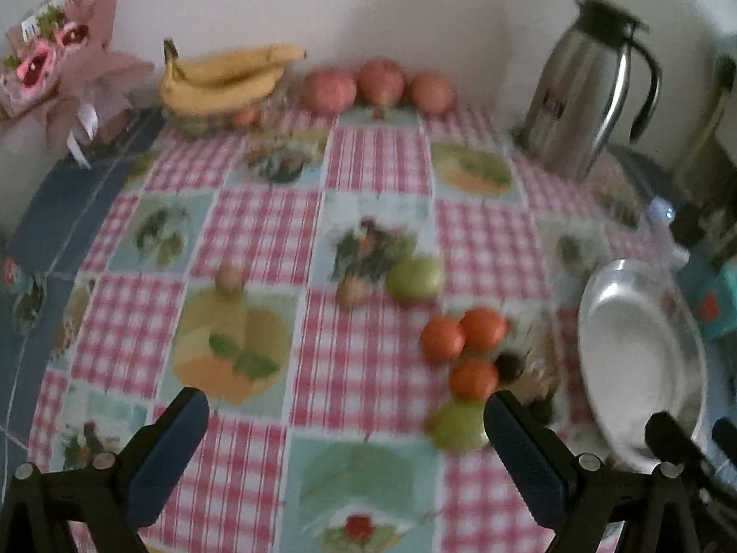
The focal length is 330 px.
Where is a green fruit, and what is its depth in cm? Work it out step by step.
Location: (417, 279)
Edges: (386, 278), (444, 278)
Size in pixels = 444 - 386 = 58 px
Real size: about 4.9 cm
Distance = focal length * real size / size in pixels = 330 * 4.9 / 58 = 27.9 cm
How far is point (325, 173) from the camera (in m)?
0.36
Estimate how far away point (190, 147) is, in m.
0.40
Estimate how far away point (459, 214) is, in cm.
33.3
